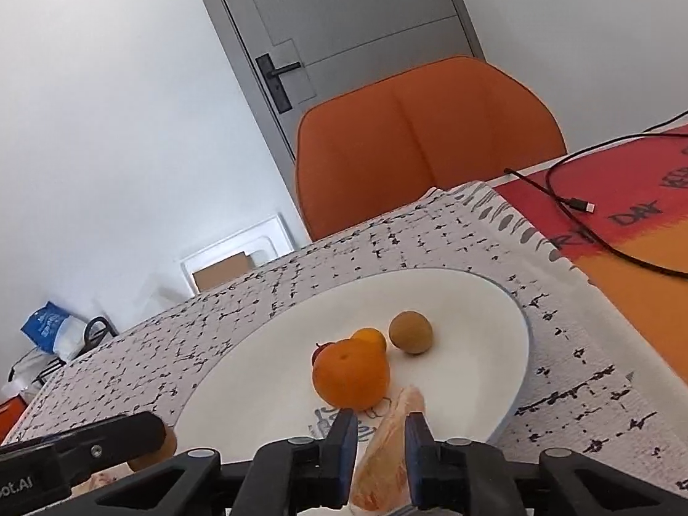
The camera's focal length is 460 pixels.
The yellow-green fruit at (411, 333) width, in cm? 2.8 cm.
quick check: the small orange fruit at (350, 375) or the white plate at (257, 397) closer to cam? The small orange fruit.
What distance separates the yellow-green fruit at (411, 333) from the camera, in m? 0.269 m.
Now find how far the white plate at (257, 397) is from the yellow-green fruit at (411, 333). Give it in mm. 108 mm.
